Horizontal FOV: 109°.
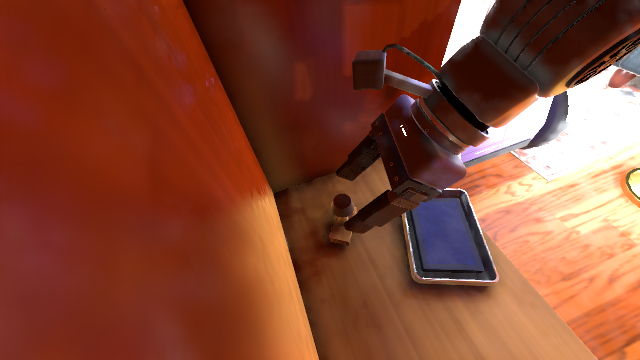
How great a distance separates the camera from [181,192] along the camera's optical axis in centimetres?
7.8

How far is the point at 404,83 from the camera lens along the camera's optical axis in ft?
0.607

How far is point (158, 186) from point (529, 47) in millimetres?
215

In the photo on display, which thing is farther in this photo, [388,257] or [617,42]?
[388,257]

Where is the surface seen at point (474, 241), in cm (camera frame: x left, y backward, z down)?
(-21.9, -32.9, 8.7)

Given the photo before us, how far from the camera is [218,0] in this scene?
204 millimetres

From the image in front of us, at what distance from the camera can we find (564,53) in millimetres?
134

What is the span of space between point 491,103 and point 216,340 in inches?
8.00

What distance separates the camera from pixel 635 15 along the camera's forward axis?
0.115 metres

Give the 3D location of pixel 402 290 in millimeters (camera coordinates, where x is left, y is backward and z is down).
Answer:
(-108, -304, 145)

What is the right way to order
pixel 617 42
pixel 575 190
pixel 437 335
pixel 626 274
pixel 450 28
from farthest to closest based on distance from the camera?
pixel 575 190 > pixel 626 274 > pixel 450 28 > pixel 437 335 > pixel 617 42

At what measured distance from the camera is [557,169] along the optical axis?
0.901 metres

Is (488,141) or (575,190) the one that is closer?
(488,141)

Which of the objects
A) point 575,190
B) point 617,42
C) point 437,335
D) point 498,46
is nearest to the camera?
point 617,42

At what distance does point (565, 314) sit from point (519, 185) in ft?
1.432

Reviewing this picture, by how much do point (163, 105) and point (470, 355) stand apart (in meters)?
0.360

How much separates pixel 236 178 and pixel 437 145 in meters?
0.164

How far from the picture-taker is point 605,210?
79.0 centimetres

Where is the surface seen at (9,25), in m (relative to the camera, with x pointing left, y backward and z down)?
(0.051, -0.038, -0.026)

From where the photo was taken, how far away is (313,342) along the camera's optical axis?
0.900 feet

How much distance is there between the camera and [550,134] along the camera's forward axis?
0.804m

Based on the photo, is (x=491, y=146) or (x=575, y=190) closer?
(x=491, y=146)

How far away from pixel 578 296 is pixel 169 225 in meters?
1.014
